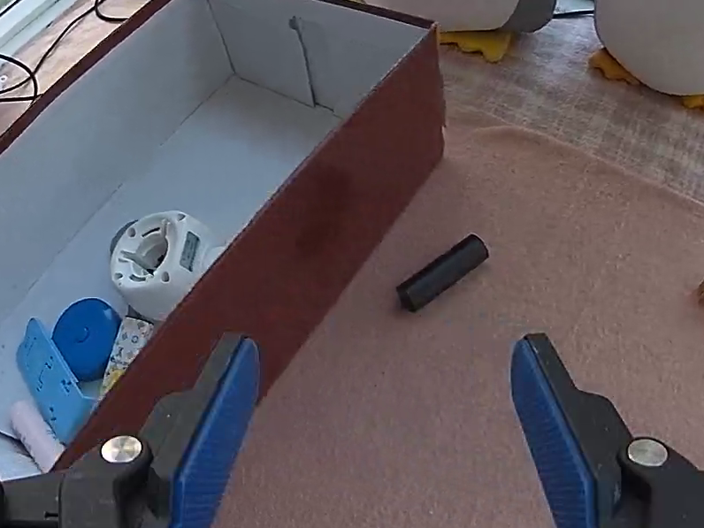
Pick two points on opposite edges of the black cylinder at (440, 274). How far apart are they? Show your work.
True span ≈ 5.7 cm
Edges: (399, 304), (485, 243)
Apparent span = sqrt((485 - 399)^2 + (304 - 243)^2) = 105 px
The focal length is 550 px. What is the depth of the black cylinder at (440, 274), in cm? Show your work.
Distance = focal length * true span / apparent span = 550 * 5.7 / 105 = 29.9 cm
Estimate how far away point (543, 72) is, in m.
0.388
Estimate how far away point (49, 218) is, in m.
0.317
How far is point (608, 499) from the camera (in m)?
0.068
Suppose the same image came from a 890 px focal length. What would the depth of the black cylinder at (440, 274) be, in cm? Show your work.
Distance = focal length * true span / apparent span = 890 * 5.7 / 105 = 48.3 cm
